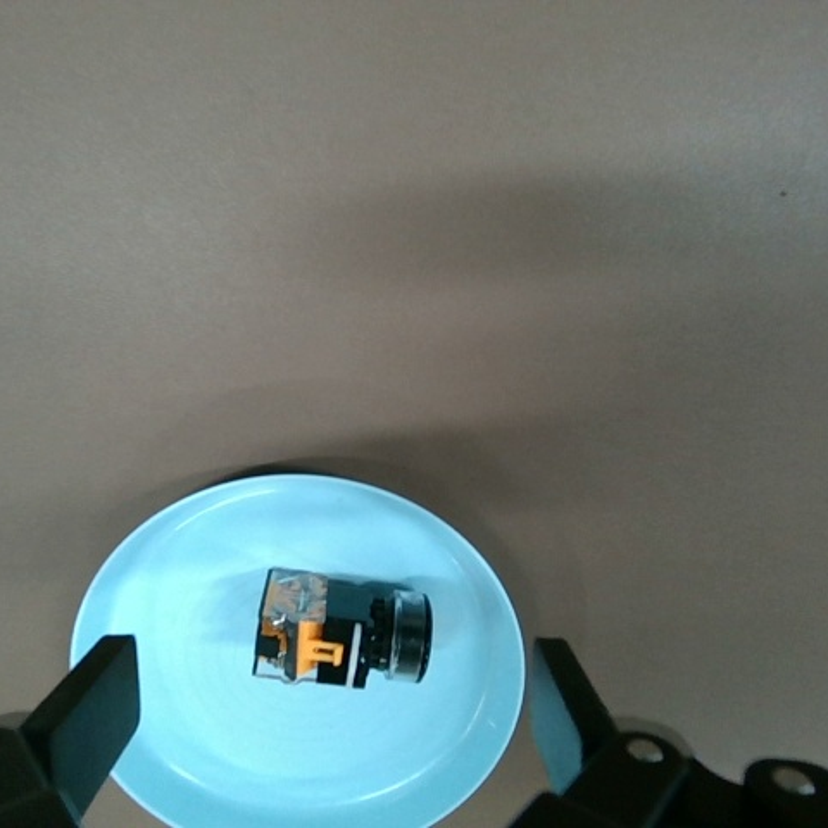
Operator: How far does the camera sit from the orange switch @ [338, 632] in centimetres? Leave out the unit.
Robot: 24.7
Operator: how far do the fingers have to go forward to get to the light blue plate @ [190, 570]
Measure in centimetres. Leave out the unit.
Robot: 10.8
Operator: Measure the sideways offset of the light blue plate @ [190, 570] from the jaws. Measure in centimetres. Leave out the unit. Use signs: + is right.
Robot: -6.6
